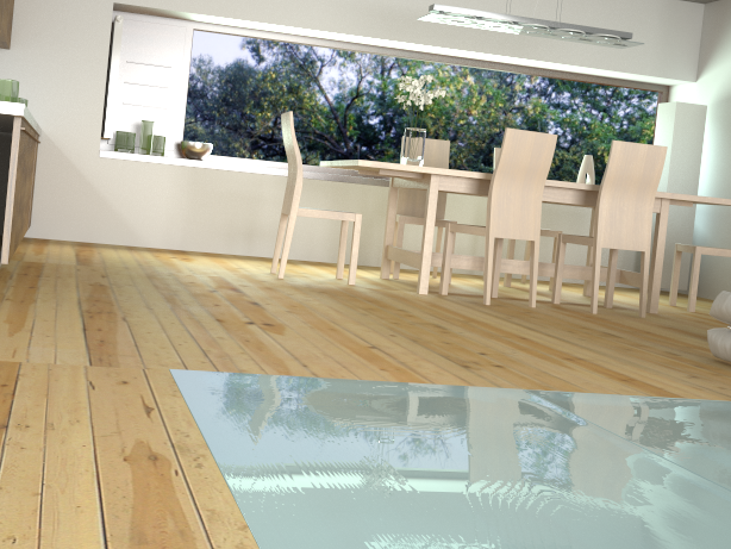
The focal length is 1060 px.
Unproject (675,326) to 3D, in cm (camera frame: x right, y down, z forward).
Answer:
(172, 29, 597)

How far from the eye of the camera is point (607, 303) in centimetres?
675

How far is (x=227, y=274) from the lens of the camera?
6305 millimetres

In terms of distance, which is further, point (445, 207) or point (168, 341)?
point (445, 207)

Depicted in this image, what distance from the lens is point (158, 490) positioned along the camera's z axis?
1.88 m

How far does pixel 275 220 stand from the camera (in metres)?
8.12

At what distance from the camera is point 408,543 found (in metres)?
1.74

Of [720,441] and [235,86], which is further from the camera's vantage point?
[235,86]

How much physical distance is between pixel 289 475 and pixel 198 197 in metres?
6.06

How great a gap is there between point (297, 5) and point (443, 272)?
9.04 feet

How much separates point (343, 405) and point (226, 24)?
5954 mm

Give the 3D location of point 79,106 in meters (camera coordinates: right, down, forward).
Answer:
(-2.11, -1.23, 7.63)

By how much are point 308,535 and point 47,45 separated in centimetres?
655

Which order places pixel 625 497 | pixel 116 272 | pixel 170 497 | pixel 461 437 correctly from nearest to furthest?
pixel 170 497 → pixel 625 497 → pixel 461 437 → pixel 116 272

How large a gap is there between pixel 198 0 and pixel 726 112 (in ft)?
14.1

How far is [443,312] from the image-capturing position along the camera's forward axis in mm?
5420

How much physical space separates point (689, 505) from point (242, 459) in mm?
904

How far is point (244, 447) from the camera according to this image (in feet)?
7.35

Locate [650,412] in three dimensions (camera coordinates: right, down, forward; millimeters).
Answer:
(840, 406, 3186)

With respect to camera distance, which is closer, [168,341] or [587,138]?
[168,341]

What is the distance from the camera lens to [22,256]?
6.06m

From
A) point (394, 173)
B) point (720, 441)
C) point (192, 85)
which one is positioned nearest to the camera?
point (720, 441)

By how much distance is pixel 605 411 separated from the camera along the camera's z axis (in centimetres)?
312
